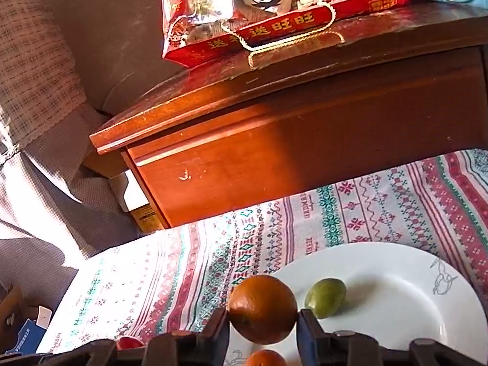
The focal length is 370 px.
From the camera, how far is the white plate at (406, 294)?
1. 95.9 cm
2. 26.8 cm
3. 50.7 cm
2
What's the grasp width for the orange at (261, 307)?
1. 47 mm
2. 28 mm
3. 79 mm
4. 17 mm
2
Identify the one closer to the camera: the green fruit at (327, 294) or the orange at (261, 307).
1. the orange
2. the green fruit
1
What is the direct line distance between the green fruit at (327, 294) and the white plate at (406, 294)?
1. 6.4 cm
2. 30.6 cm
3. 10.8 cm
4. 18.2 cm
1
